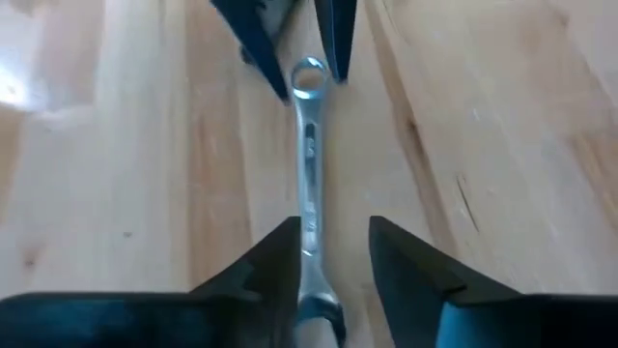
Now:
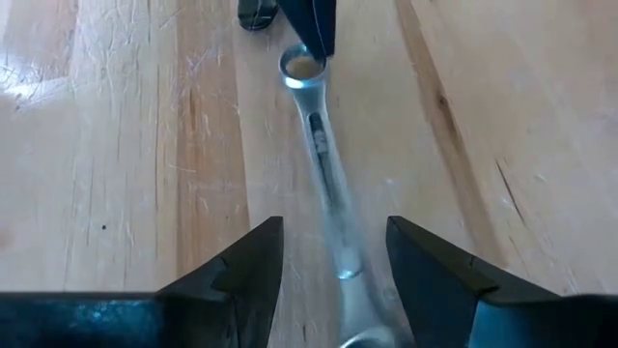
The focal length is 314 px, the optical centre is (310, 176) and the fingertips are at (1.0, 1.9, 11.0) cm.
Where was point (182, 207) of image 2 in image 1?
[193, 217]
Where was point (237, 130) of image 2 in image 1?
[239, 151]
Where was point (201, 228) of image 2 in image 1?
[210, 235]
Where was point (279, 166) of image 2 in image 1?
[274, 181]
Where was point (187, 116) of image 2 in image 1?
[197, 139]
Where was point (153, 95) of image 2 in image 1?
[167, 120]
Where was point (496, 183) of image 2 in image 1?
[455, 195]
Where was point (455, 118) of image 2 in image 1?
[422, 141]
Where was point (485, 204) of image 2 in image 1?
[446, 213]
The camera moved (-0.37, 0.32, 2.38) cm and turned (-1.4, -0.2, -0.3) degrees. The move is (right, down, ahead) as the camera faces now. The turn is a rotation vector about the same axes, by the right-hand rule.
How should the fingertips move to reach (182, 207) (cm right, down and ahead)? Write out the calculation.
Match in image 1: (193, 217)
Lens distortion: small
Corrected for the turn = (193, 217) rotated by (1.4, 0.2, 0.3) degrees = (194, 209)
Parallax in x = 194 - 182 = 12 px
Pixels from centre = 194 - 310 = -116 px
Depth = (focal length * move right - pixels from centre * move ahead) / parallax = (314 * (-0.37) - (-116) * 2.38) / 12 = (-116.18 - (-276.08)) / 12 = 159.9 / 12 = 13.3 cm
Right of the camera = (x - centre x) * depth / focal length = (182 - 310) * 13.3 / 314 = -5.4 cm
Down from the camera = (y - centre y) * depth / focal length = (207 - 176) * 13.3 / 314 = 1.3 cm
From the fingertips = (right, down, depth) - fingertips = (-5.4, 1.3, 13.3) - (1.0, 1.9, 11.0) = (-6.4, -0.6, 2.3) cm
Is that point where the fingertips would close? no
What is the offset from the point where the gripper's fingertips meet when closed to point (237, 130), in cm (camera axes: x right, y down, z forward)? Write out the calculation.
Match in image 1: (239, 151)
Lens distortion: small
Corrected for the turn = (239, 151) rotated by (1.4, 0.2, 0.3) degrees = (240, 143)
Parallax in y = 143 - 130 = 13 px
Pixels from centre = 143 - 176 = -33 px
Depth = (focal length * move down - pixels from centre * move ahead) / parallax = (314 * 0.32 - (-33) * 2.38) / 13 = (100.48 - (-78.54)) / 13 = 179.02 / 13 = 13.8 cm
Right of the camera = (x - centre x) * depth / focal length = (237 - 310) * 13.8 / 314 = -3.2 cm
Down from the camera = (y - centre y) * depth / focal length = (130 - 176) * 13.8 / 314 = -2.0 cm
From the fingertips = (right, down, depth) - fingertips = (-3.2, -2.0, 13.8) - (1.0, 1.9, 11.0) = (-4.2, -3.9, 2.8) cm
Is that point where the fingertips would close? no
